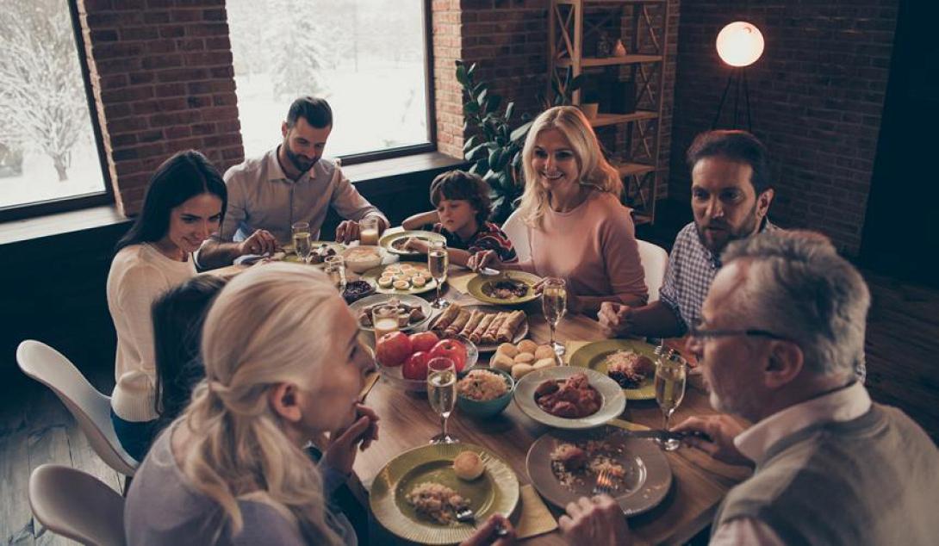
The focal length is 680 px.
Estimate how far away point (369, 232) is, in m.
2.91
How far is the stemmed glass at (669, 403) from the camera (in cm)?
149.4
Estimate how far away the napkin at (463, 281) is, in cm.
252.3
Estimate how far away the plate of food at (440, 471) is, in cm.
140.7
